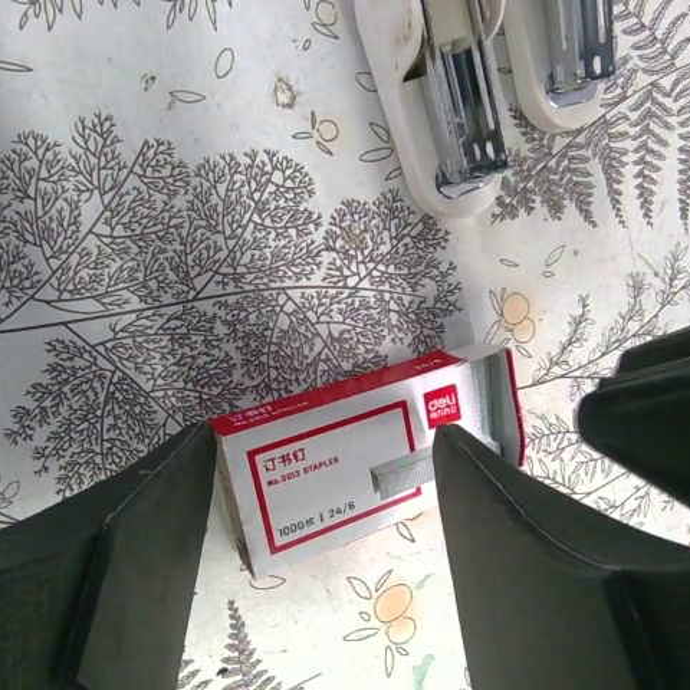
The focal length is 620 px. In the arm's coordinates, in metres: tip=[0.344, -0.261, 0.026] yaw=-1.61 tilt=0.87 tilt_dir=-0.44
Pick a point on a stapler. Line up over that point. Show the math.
Stapler: pixel (571, 82)
Going straight down, the gripper lands at: (325, 429)
Error right in the picture: about 0.073 m
Error up in the picture: about 0.091 m
Picture right, in the arm's axes = (cos(yaw), sin(yaw)) = (cos(-1.61), sin(-1.61)) = (-0.039, -0.999)
Picture up, in the arm's axes = (-sin(yaw), cos(yaw)) = (0.999, -0.039)
Move = error right * picture right + error up * picture up = 0.073 * (-0.039, -0.999) + 0.091 * (0.999, -0.039) = (0.088, -0.076) m
New position = tip + move = (0.344, -0.261) + (0.088, -0.076) = (0.432, -0.337) m
Length of the move = sqrt(0.088^2 + (-0.076)^2) = 0.116 m
Lined up before moving (within 0.02 m)? 0.116 >= 0.02, so no
